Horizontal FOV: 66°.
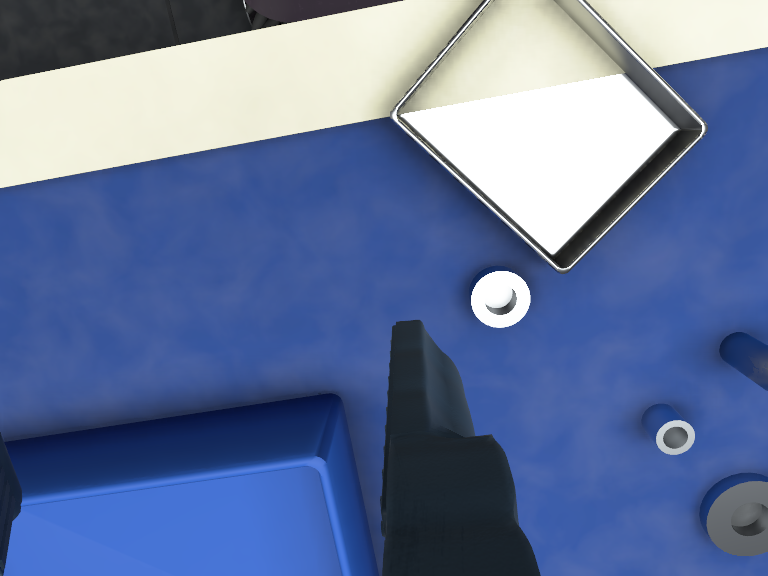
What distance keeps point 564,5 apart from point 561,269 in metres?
0.169

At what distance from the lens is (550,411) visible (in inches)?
18.27

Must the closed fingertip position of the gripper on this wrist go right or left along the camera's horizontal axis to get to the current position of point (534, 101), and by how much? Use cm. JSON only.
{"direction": "right", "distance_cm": 9.8}

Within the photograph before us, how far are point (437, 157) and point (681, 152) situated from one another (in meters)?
0.155

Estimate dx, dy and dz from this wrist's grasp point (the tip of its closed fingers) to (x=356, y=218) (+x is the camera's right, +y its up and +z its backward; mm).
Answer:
(-24, 78, -240)

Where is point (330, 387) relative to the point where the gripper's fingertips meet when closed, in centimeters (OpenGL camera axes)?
(-4.6, -5.0, -27.3)

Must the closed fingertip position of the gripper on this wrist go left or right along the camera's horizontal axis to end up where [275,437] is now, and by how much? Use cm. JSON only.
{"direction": "left", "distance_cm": 7.8}

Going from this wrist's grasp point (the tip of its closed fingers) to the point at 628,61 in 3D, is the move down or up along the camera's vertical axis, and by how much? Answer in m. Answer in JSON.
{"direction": "up", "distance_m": 0.171}

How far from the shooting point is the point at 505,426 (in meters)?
0.468

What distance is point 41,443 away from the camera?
0.465 meters

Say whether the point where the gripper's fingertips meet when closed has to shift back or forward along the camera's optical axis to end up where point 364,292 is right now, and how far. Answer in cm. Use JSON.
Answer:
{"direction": "forward", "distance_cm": 25.3}

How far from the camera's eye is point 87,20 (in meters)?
1.279

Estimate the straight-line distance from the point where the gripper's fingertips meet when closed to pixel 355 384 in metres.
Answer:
0.278

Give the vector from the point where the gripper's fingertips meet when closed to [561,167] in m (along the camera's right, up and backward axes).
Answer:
(0.119, 0.111, -0.222)

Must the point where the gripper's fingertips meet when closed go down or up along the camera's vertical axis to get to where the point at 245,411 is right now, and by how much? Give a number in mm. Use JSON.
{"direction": "down", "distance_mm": 67}

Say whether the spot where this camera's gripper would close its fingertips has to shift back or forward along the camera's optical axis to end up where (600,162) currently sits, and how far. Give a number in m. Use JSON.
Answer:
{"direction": "forward", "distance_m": 0.220}

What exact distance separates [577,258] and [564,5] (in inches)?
6.39

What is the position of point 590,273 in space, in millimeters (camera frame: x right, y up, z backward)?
(151, 11, -436)

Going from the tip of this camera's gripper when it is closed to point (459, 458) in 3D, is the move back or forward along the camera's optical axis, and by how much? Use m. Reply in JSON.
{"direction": "back", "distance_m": 0.084}

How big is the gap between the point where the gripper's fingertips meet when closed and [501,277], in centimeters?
24.4
